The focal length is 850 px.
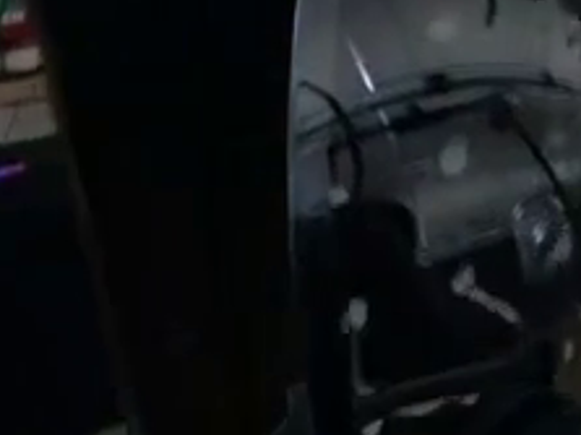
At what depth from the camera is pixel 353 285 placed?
0.262 ft

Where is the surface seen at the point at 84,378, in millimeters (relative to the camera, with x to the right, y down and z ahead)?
(-444, 354, 1850)

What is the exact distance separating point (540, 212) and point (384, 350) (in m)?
0.021

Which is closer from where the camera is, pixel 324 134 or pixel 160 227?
pixel 324 134

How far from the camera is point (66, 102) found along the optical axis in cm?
16.8

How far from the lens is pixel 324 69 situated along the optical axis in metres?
0.082

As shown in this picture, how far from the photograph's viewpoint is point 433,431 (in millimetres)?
80

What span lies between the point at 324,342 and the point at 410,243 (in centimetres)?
1.2

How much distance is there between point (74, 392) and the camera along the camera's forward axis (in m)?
1.848

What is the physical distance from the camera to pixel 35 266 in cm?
174.7

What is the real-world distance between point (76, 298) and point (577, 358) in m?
1.790

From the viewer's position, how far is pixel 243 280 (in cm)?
18.9

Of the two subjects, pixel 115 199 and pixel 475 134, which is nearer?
pixel 475 134

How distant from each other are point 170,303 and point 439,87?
11.4 cm

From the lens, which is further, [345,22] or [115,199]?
[115,199]

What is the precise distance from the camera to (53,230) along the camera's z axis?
5.723 ft

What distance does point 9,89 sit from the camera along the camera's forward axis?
1814 millimetres

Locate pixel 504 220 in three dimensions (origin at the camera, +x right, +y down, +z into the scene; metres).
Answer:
(0.021, 0.000, 0.081)

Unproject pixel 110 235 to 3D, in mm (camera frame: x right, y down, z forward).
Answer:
(-36, 4, 176)

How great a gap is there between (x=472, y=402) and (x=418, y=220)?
0.019 metres
